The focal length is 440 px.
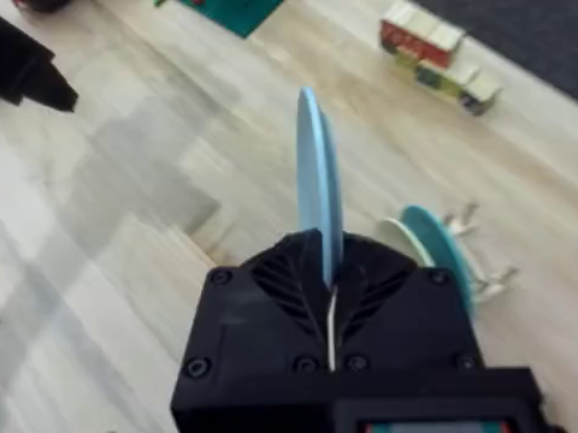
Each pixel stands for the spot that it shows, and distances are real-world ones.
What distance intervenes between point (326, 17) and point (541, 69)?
126.3 centimetres

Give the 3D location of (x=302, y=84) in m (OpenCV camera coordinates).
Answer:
(0.018, -0.163, 0.543)

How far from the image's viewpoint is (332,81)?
537 mm

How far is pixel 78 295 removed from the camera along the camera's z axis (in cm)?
49.1

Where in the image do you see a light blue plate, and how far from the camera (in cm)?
(318, 168), 17.9 cm

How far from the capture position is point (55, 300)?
49.3 centimetres

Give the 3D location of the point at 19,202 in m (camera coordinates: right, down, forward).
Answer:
(-0.316, -0.017, 0.547)

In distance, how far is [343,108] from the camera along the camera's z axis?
521mm

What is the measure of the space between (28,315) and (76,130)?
229mm

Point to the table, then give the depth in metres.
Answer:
(80,300), 0.489 metres

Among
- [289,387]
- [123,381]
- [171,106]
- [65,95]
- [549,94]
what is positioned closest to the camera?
[289,387]

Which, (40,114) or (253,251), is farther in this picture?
(40,114)

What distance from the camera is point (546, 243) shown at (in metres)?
0.426

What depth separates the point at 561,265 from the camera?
416 mm

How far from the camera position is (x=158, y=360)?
451 mm

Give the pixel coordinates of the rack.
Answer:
[479,283]

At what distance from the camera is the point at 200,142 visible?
21.14 inches

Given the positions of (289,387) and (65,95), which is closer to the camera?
(289,387)

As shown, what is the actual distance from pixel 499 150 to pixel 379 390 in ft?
1.441

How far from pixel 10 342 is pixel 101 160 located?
0.218m
